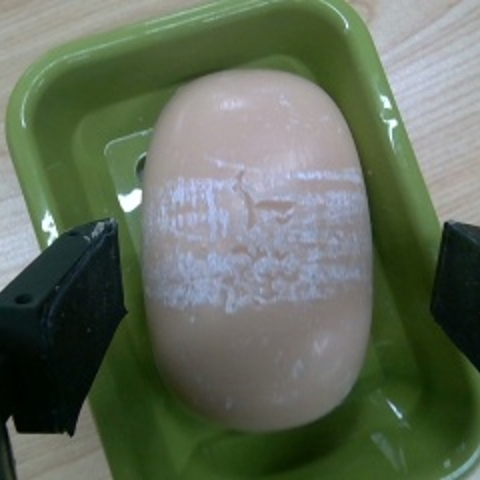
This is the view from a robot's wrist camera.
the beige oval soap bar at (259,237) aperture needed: 5.5 centimetres.
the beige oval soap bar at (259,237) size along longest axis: 8.7 centimetres.
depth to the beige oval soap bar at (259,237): 9.9 centimetres.
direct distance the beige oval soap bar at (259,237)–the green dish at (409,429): 6.6 centimetres.
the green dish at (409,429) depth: 11.3 centimetres.
